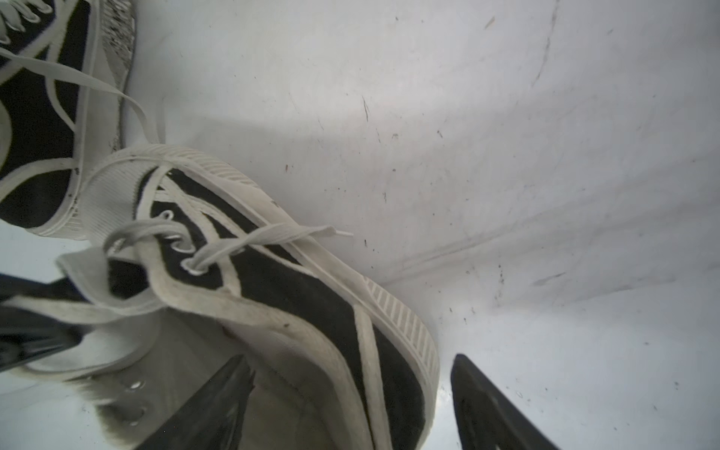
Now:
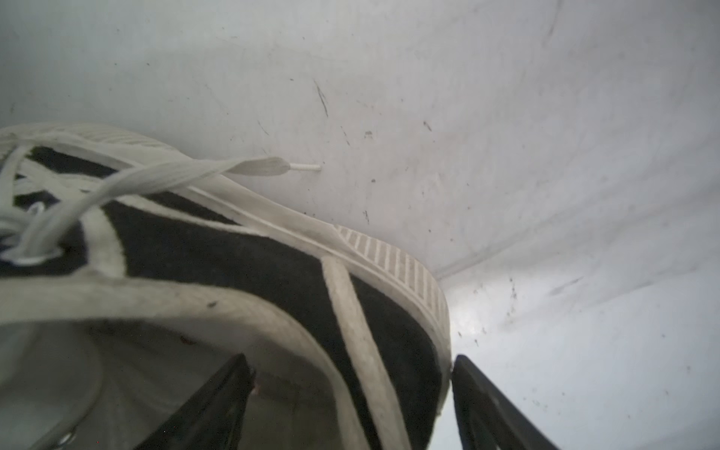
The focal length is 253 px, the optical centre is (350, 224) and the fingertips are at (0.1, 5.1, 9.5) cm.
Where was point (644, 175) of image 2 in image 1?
[618, 190]
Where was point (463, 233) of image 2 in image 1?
[461, 219]
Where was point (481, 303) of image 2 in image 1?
[472, 284]
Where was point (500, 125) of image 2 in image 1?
[497, 139]
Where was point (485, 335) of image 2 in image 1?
[473, 314]
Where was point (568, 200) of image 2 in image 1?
[551, 203]
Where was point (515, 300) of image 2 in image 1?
[502, 285]
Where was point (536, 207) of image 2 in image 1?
[523, 205]
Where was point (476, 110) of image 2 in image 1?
[478, 126]
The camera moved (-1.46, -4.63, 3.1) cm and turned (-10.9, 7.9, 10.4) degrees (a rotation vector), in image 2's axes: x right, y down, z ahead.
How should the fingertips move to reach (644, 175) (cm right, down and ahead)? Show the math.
In image 1: (618, 190)
Lens distortion: small
Corrected for the turn = (618, 190) rotated by (10.9, -7.9, -10.4) degrees = (552, 104)
Shift in x = 552 - 644 = -92 px
Pixels from centre = 552 - 350 = 202 px
Depth = (focal length × move right - pixels from centre × move ahead) / shift = (253 × (-1.46) - 202 × 3.1) / (-92) = (-369.38 - 626.2) / (-92) = -995.58 / (-92) = 10.8 cm
Right of the camera ≈ 12.6 cm
Down from the camera ≈ -1.9 cm
Offset = (right, down, depth) - fingertips = (12.6, -1.9, 10.8) - (0.1, 5.1, 9.5) = (12.5, -7.0, 1.3) cm
Between the fingers? no
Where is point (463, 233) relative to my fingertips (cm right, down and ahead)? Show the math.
In image 1: (461, 219)
Lens distortion: small
Corrected for the turn = (461, 219) rotated by (10.9, -7.9, -10.4) degrees = (417, 155)
Shift in y = 155 - 233 = -78 px
Pixels from centre = 155 - 224 = -69 px
Depth = (focal length × move down - pixels from centre × move ahead) / shift = (253 × (-4.63) - (-69) × 3.1) / (-78) = (-1171.39 - (-213.9)) / (-78) = -957.49 / (-78) = 12.3 cm
Right of the camera = (x - centre x) × depth / focal length = (463 - 350) × 12.3 / 253 = 5.5 cm
Down from the camera = (y - centre y) × depth / focal length = (233 - 224) × 12.3 / 253 = 0.4 cm
Offset = (right, down, depth) - fingertips = (5.5, 0.4, 12.3) - (0.1, 5.1, 9.5) = (5.4, -4.7, 2.8) cm
Between the fingers? no
